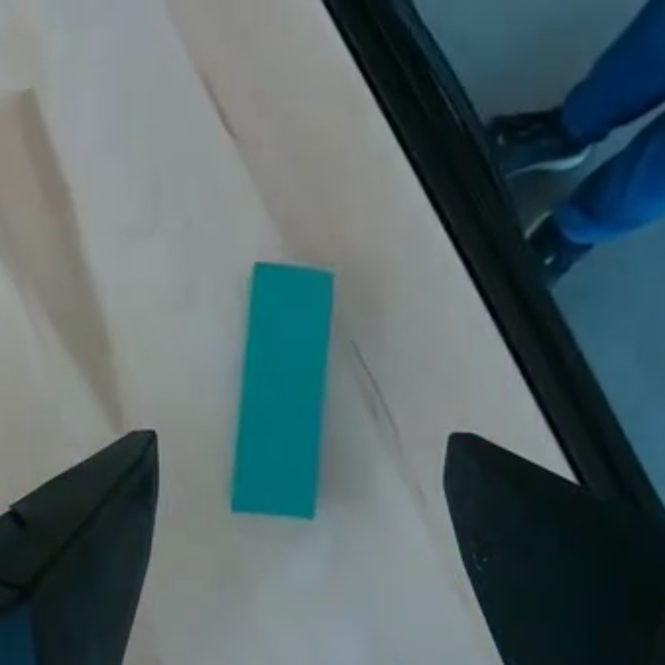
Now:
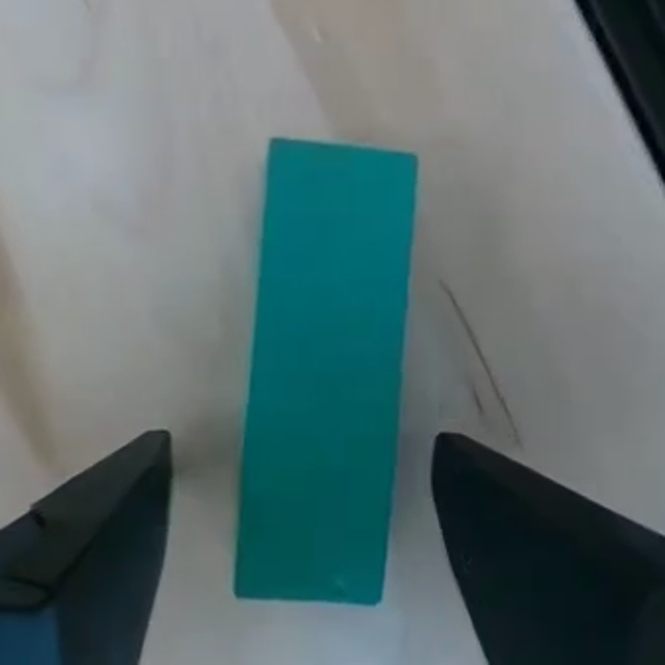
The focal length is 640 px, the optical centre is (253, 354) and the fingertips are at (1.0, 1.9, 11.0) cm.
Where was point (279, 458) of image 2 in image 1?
[257, 432]
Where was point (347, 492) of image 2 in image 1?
[295, 454]
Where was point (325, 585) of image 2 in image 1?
[283, 506]
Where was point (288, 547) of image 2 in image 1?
[261, 485]
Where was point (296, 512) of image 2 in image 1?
[267, 462]
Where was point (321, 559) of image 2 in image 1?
[280, 492]
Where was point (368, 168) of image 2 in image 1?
[307, 278]
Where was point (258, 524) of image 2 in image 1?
[246, 466]
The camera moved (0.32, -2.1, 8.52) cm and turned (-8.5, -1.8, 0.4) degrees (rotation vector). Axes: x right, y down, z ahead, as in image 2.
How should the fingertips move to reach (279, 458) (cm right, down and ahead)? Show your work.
Same point in image 1: (257, 432)
Lens distortion: small
Corrected for the turn = (257, 432) rotated by (8.5, 1.8, -0.4) degrees = (277, 337)
Shift in y = 337 - 458 = -121 px
Pixels from centre = 337 - 354 = -17 px
Depth = (focal length * move down - pixels from centre * move ahead) / shift = (640 * (-2.1) - (-17) * 8.52) / (-121) = (-1344 - (-144.84)) / (-121) = -1199.16 / (-121) = 9.9 cm
Right of the camera = (x - centre x) * depth / focal length = (279 - 253) * 9.9 / 640 = 0.4 cm
Down from the camera = (y - centre y) * depth / focal length = (458 - 354) * 9.9 / 640 = 1.6 cm
From the fingertips = (right, down, depth) - fingertips = (0.4, 1.6, 9.9) - (1.0, 1.9, 11.0) = (-0.6, -0.3, -1.1) cm
Between the fingers? yes
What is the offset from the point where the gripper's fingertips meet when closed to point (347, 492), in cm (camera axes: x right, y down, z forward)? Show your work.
Same point in image 1: (295, 454)
Lens distortion: small
Corrected for the turn = (295, 454) rotated by (8.5, 1.8, -0.4) degrees = (315, 358)
Shift in y = 358 - 492 = -134 px
Pixels from centre = 358 - 354 = 4 px
Depth = (focal length * move down - pixels from centre * move ahead) / shift = (640 * (-2.1) - 4 * 8.52) / (-134) = (-1344 - 34.08) / (-134) = -1378.08 / (-134) = 10.3 cm
Right of the camera = (x - centre x) * depth / focal length = (347 - 253) * 10.3 / 640 = 1.5 cm
Down from the camera = (y - centre y) * depth / focal length = (492 - 354) * 10.3 / 640 = 2.2 cm
From the fingertips = (right, down, depth) - fingertips = (1.5, 2.2, 10.3) - (1.0, 1.9, 11.0) = (0.5, 0.3, -0.7) cm
Between the fingers? yes
